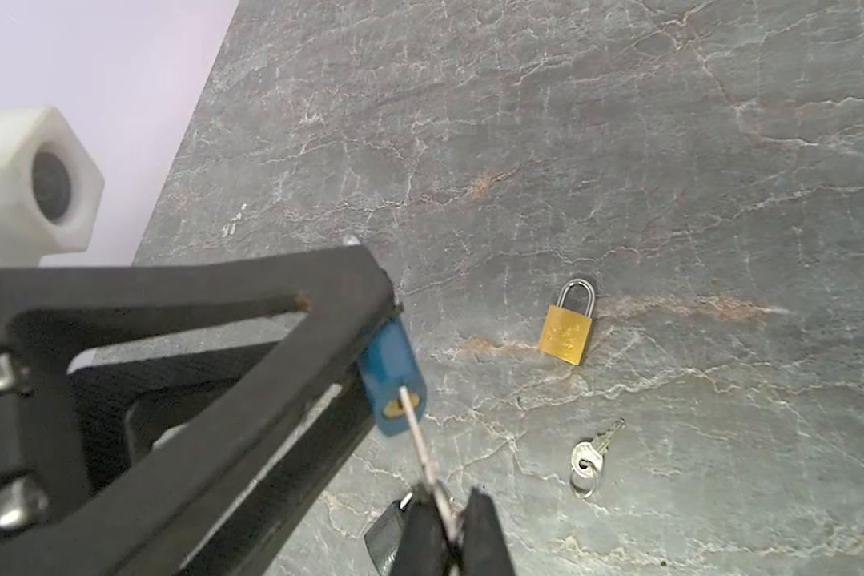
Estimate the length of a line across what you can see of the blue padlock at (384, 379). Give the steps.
True size ≈ 1.1 cm
Endpoints: (363, 387), (418, 368)
Apparent size = √((418 - 363)² + (387 - 368)²) = 58 px
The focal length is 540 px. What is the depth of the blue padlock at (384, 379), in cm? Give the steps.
Depth = focal length × true size / apparent size = 540 × 1.1 / 58 = 10.2 cm
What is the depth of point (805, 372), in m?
0.235
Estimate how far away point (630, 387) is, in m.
0.271
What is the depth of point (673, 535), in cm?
24.1
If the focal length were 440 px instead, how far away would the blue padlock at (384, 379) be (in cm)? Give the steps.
Depth = focal length × true size / apparent size = 440 × 1.1 / 58 = 8.3 cm
